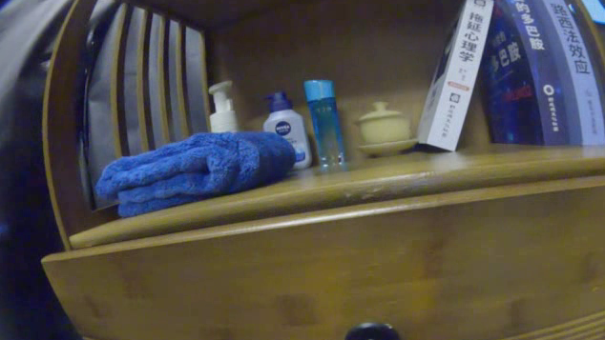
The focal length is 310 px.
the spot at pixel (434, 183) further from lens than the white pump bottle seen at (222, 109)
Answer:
nope
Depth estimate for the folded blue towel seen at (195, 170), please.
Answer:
25.4 cm
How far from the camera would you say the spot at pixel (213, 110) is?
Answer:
53.6 cm
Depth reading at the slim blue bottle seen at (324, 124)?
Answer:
44.3 cm
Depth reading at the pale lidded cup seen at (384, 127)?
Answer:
39.4 cm
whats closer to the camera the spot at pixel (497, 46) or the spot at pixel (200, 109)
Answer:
the spot at pixel (497, 46)
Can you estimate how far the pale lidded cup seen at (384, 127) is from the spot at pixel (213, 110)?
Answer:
30.5 cm
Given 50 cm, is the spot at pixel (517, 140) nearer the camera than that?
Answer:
yep
